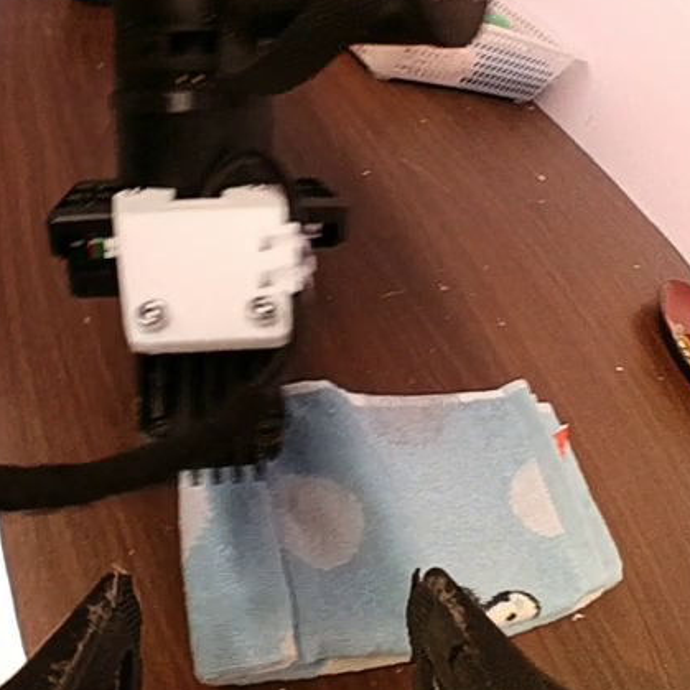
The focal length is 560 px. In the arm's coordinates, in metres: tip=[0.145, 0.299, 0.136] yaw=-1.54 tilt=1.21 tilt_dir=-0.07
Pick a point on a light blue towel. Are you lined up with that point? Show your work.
Light blue towel: pixel (465, 484)
Spot straight below the gripper: (202, 664)
Gap right in the picture ≈ 0.124 m
Gap up in the picture ≈ 0.085 m
Picture right, in the arm's axes = (cos(yaw), sin(yaw)) = (cos(-1.54), sin(-1.54)) = (0.031, -1.000)
Picture up, in the arm's axes = (-sin(yaw), cos(yaw)) = (1.000, 0.031)
Move = gap right × picture right + gap up × picture up = 0.124 × (0.031, -1.000) + 0.085 × (1.000, 0.031) = (0.089, -0.121) m
Target = tip + move = (0.145, 0.299) + (0.089, -0.121) = (0.234, 0.178) m
Distance to move = √(0.089² + (-0.121)²) = 0.150 m
Lined up (within 0.02 m)? 0.150 ≥ 0.02, so no
